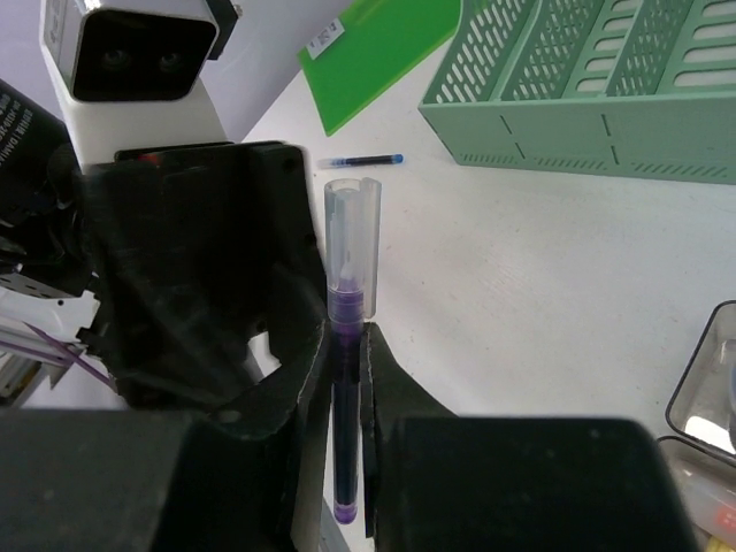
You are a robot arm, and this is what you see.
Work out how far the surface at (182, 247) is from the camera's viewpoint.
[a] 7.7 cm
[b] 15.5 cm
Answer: [b] 15.5 cm
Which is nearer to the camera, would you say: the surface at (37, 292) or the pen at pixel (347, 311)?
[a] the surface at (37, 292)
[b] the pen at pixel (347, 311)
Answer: [b] the pen at pixel (347, 311)
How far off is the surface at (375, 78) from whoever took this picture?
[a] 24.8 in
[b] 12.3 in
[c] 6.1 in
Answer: [a] 24.8 in
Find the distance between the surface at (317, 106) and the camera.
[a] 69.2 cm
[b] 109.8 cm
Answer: [a] 69.2 cm
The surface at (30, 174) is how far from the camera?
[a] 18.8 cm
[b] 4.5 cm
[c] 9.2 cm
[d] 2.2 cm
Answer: [a] 18.8 cm
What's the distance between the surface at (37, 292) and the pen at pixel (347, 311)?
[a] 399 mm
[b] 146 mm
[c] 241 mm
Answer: [c] 241 mm
